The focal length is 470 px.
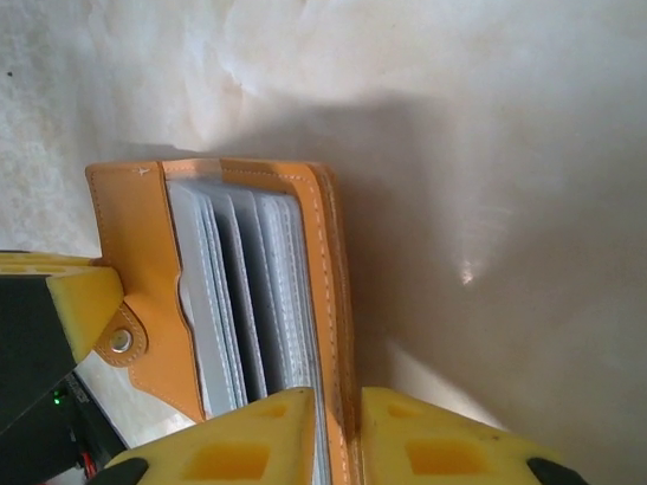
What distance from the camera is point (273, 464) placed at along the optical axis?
6.4 centimetres

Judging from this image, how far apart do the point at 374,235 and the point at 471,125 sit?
3.4cm

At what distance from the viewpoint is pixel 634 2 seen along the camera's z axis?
60 millimetres

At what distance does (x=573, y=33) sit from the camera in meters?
0.066

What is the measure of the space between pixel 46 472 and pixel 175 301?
274 mm

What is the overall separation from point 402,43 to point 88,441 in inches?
15.12

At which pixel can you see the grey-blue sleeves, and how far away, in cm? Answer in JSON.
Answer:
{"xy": [241, 301], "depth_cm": 11.9}

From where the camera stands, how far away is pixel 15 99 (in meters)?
0.312

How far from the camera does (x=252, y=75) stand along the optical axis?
0.402ft

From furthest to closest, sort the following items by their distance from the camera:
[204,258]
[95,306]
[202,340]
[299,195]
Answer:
1. [95,306]
2. [202,340]
3. [204,258]
4. [299,195]

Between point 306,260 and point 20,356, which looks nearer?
point 306,260

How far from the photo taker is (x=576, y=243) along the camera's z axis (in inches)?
2.87

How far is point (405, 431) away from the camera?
7.2cm

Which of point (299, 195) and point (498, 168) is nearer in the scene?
point (498, 168)

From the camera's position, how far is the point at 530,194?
77 millimetres

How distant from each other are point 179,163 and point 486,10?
10.3 cm

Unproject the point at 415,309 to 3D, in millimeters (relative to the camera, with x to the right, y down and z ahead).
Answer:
(20, 14, 101)

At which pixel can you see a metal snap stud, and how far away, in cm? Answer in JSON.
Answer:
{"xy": [120, 340], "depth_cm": 19.5}

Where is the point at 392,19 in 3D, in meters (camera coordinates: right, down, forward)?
(0.013, -0.043, 0.088)
